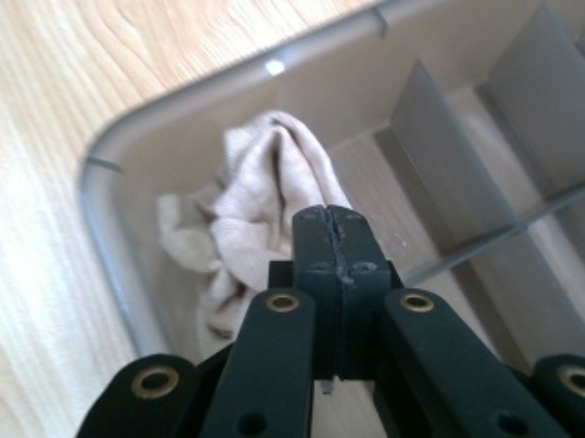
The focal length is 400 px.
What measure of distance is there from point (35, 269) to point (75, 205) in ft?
0.113

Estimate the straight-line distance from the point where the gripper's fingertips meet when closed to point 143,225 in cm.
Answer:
5.7

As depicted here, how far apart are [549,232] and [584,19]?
110 millimetres

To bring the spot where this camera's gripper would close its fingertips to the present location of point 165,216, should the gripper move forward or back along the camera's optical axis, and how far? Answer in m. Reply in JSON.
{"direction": "forward", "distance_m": 0.026}

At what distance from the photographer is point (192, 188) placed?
148 millimetres

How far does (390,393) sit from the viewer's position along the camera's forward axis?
7.2 cm

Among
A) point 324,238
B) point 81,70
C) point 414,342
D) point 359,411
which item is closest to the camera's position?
point 414,342

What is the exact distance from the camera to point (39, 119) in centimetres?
20.0

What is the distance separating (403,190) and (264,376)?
0.506ft

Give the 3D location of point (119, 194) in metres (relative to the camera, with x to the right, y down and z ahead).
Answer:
(-0.049, -0.007, 0.113)

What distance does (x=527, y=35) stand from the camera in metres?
0.172

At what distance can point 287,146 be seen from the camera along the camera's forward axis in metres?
0.111

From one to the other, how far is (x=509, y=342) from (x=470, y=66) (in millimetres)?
128

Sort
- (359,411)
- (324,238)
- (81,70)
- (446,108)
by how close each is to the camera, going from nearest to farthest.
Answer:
(324,238) < (446,108) < (359,411) < (81,70)

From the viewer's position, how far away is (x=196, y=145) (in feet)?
0.430

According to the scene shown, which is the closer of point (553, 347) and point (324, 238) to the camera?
point (324, 238)

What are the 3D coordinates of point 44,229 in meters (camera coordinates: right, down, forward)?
(-0.118, 0.005, 0.189)

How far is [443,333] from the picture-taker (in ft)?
0.211

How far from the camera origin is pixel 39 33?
21.0 cm

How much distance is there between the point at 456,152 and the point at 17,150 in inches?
8.08

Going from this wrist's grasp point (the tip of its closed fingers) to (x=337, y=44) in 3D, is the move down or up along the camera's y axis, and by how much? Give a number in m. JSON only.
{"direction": "up", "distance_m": 0.060}

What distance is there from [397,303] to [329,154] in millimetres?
133

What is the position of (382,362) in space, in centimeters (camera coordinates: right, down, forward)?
(1.7, 2.7, 7.5)

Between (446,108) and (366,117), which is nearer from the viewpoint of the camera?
(446,108)

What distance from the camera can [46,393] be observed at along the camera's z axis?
17.4cm

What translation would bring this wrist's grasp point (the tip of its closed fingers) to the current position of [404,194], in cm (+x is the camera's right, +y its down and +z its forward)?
(4.5, -1.8, 8.0)

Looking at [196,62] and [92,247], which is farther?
[196,62]
